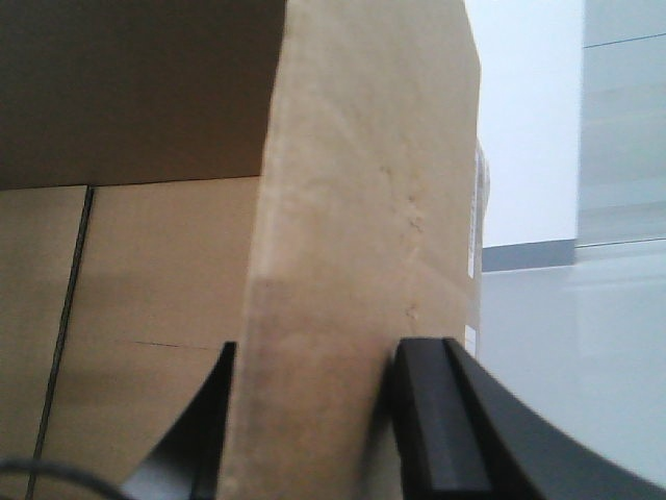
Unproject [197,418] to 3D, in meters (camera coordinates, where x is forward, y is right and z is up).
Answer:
(0.085, -0.022, -0.031)

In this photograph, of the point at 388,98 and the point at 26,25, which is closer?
the point at 388,98

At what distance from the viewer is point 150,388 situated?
36.0 centimetres

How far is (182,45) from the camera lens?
225 millimetres

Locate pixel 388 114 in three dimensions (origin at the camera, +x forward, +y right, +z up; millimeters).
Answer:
(117, 13, 27)

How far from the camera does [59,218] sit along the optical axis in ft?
1.398

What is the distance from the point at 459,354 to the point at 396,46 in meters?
0.071

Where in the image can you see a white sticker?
[479,208]

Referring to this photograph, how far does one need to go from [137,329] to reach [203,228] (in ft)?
0.285

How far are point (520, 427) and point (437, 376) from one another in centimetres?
2.0

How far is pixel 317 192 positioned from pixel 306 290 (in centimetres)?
1.7

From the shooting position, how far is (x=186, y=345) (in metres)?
0.364

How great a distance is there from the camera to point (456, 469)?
75 mm

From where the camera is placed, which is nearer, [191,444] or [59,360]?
[191,444]

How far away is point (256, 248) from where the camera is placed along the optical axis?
7.7 centimetres

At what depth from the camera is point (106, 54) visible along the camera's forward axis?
9.02 inches

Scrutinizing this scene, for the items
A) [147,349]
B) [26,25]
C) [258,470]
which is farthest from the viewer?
[147,349]

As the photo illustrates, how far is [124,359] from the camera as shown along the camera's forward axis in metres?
0.370
